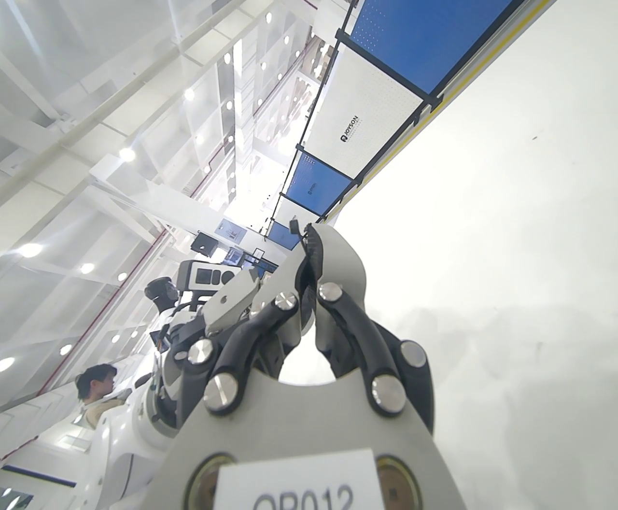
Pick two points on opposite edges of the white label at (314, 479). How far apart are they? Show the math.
Real span ~ 3.4 cm
Endpoints: (217, 479), (377, 479)
Apparent span = 377 - 217 = 160 px
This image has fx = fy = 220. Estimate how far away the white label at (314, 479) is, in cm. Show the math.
Distance from the camera = focal length * real span / apparent span = 220 * 3.4 / 160 = 4.7 cm
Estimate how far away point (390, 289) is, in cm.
27.4
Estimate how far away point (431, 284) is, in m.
0.21
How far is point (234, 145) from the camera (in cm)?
518.1
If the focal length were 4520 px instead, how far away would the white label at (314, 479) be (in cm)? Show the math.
Distance from the camera = focal length * real span / apparent span = 4520 * 3.4 / 160 = 96.0 cm
